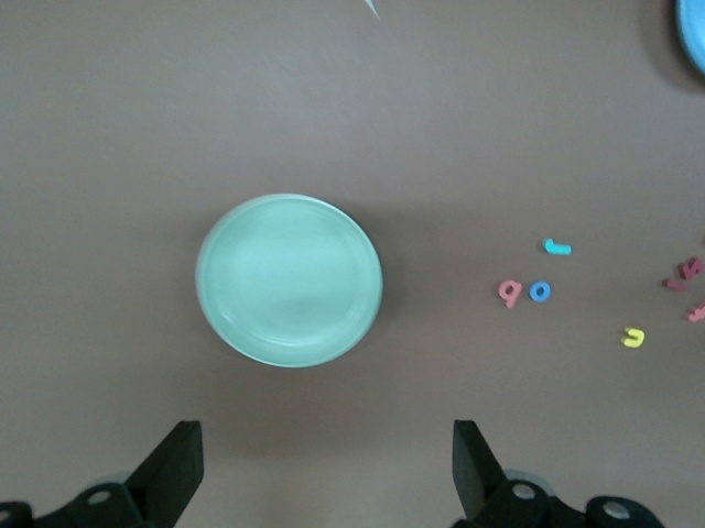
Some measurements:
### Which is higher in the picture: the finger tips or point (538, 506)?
the finger tips

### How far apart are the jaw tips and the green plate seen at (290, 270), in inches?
13.1 in

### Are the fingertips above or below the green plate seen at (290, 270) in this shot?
below

